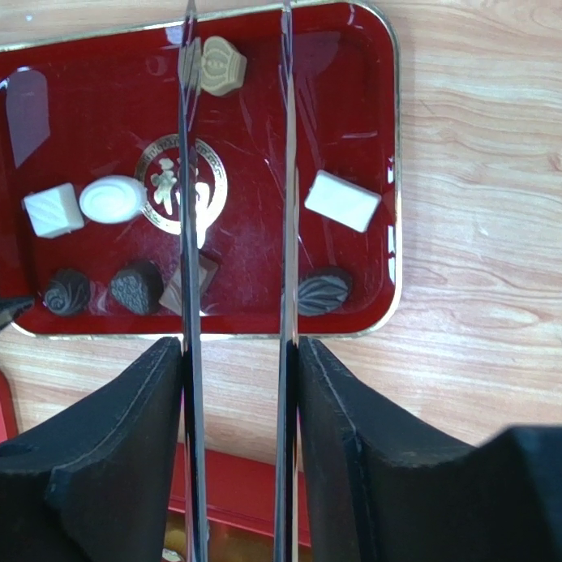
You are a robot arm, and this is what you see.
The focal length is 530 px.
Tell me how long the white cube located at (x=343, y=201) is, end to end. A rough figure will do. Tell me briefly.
Estimated 35 millimetres.
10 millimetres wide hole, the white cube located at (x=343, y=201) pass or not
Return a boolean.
False
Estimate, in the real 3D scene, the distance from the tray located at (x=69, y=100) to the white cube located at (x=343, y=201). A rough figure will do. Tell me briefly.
~168 millimetres
